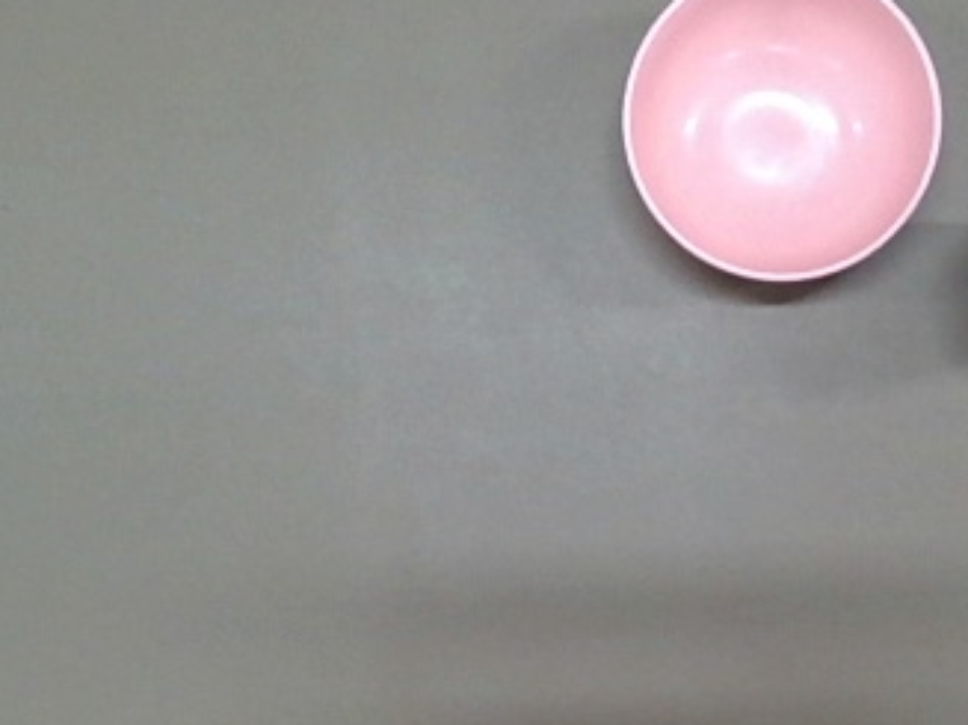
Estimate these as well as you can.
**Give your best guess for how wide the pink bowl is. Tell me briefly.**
The pink bowl is roughly 134 millimeters across.

